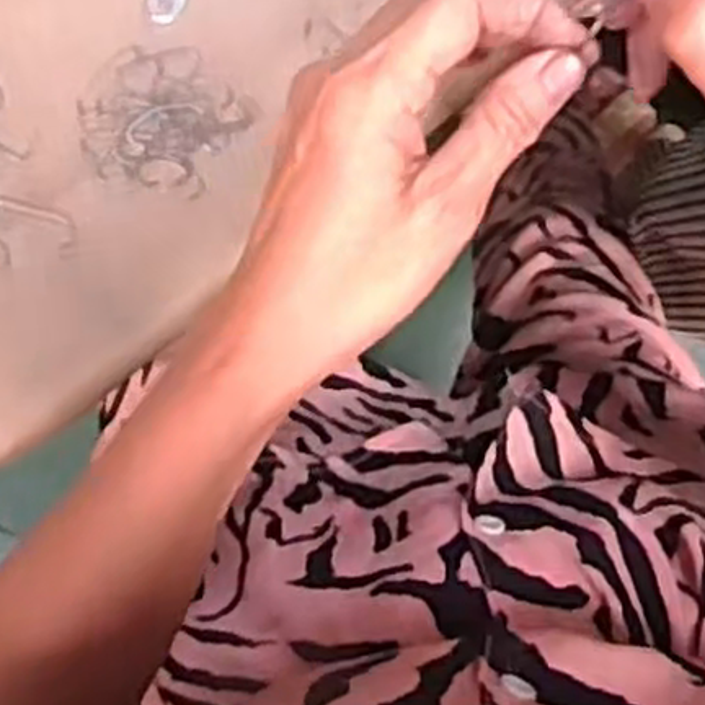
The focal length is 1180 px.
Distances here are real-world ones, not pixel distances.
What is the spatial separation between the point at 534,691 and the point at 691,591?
116 millimetres

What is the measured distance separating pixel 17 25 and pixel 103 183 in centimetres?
7.1

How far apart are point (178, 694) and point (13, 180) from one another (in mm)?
216

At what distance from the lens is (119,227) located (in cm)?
48.1

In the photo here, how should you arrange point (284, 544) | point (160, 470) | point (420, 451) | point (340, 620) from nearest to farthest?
point (160, 470)
point (340, 620)
point (284, 544)
point (420, 451)

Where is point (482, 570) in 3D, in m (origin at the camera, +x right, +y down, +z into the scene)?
(0.051, 0.086, 0.463)

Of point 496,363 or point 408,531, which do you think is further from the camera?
point 496,363

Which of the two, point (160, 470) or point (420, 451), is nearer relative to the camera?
point (160, 470)

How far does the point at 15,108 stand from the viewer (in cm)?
47.8

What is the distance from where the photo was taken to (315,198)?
0.317 m

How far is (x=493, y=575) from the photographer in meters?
0.461

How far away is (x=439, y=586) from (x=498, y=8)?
0.764 feet

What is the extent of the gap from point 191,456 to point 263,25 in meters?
0.207

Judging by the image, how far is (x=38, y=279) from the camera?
48.0 centimetres

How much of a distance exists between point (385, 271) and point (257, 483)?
23.5 centimetres

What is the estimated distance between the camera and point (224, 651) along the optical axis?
18.52 inches

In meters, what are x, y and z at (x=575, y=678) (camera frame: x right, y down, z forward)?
(0.074, 0.108, 0.390)

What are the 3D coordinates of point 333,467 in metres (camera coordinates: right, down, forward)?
(-0.009, 0.056, 0.572)

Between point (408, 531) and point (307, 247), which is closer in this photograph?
point (307, 247)

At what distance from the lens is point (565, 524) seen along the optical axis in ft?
1.559

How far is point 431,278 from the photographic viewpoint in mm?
328

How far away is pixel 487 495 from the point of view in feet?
1.680

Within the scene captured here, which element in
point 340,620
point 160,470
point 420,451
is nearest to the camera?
point 160,470
